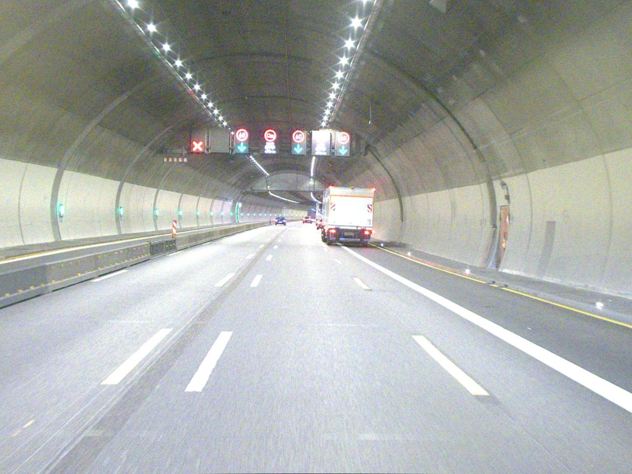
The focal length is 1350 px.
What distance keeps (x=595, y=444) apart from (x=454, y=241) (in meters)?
51.9

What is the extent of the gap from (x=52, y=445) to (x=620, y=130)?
21114 mm

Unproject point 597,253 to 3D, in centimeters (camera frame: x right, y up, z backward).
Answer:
(656, -38, -3155)

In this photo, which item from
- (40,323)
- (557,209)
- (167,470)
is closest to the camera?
(167,470)

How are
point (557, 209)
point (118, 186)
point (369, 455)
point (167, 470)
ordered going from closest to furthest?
point (167, 470) → point (369, 455) → point (557, 209) → point (118, 186)

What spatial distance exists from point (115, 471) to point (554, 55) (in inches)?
902

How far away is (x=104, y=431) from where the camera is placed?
9.48 m

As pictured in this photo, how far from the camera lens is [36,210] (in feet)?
164

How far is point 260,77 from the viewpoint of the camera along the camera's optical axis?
65547 millimetres

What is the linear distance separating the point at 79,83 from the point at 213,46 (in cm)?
799

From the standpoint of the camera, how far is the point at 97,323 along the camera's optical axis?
62.0 ft

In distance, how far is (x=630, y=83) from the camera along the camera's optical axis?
2560 cm

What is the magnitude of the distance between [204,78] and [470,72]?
964 inches

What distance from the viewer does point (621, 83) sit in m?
26.1

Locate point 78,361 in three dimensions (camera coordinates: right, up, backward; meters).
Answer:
(-2.48, -1.29, -14.13)

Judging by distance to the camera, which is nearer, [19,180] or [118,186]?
[19,180]

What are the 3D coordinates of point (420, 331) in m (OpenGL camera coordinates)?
(1.43, -1.29, -18.53)

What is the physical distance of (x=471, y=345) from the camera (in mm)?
16715

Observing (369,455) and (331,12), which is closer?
(369,455)

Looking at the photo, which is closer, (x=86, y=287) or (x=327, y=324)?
(x=327, y=324)

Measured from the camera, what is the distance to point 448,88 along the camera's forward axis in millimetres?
44914

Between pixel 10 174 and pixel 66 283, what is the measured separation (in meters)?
20.3

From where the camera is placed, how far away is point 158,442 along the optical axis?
9082 mm
